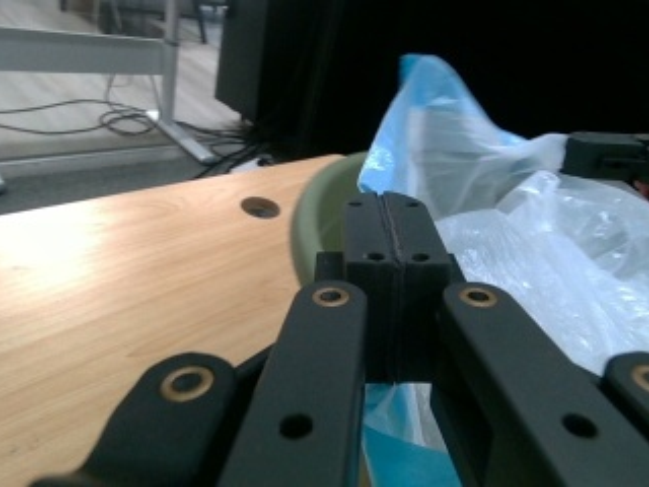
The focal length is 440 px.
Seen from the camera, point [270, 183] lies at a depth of 60.4 cm.
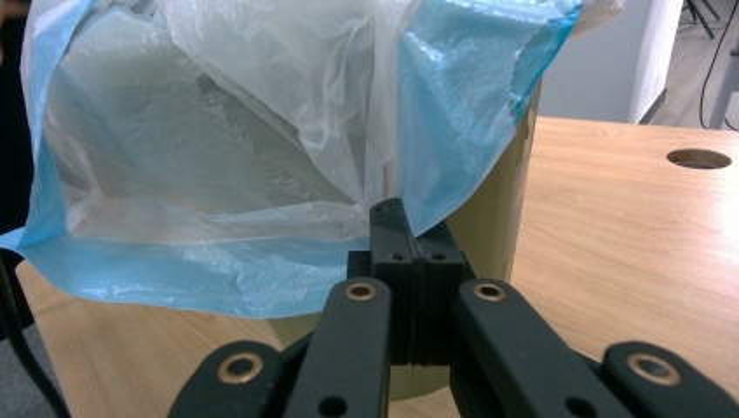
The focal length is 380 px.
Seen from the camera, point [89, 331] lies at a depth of 31.0 cm.
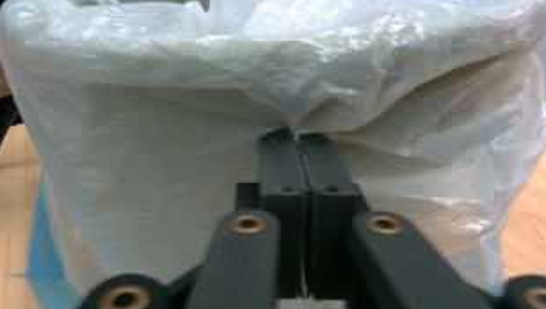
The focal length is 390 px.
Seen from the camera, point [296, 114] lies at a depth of 10.3 cm.
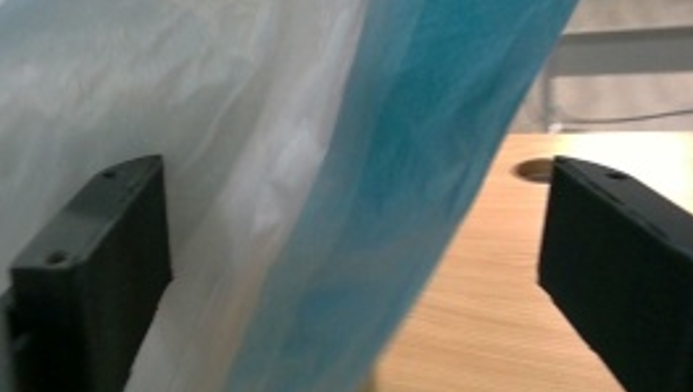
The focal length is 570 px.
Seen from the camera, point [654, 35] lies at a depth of 171.2 cm.
